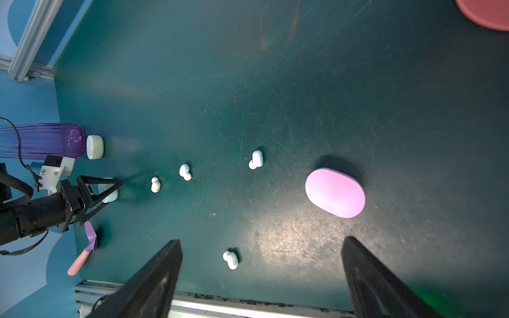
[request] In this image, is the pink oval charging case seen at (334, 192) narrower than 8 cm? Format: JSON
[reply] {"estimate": true}
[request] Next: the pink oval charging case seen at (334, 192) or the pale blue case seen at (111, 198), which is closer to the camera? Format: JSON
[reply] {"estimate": "pink oval charging case"}
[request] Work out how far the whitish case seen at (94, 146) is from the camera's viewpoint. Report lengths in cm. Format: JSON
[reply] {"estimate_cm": 46.0}
